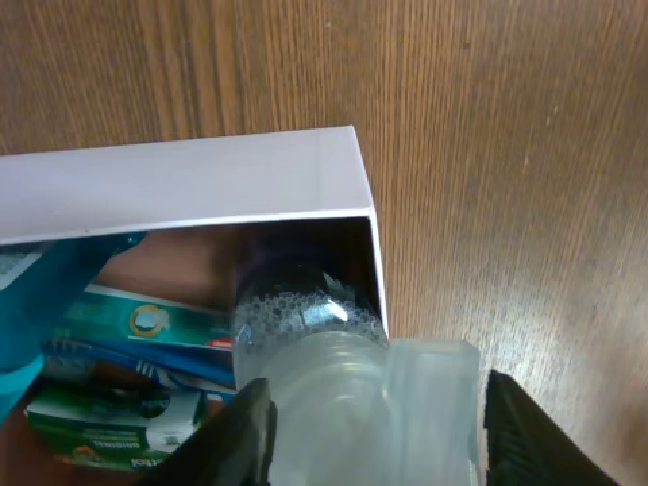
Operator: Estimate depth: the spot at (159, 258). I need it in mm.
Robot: 231
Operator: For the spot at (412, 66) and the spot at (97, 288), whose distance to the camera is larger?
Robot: spot at (97, 288)
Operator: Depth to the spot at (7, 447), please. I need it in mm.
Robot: 246
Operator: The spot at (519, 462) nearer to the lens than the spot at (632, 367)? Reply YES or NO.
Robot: YES
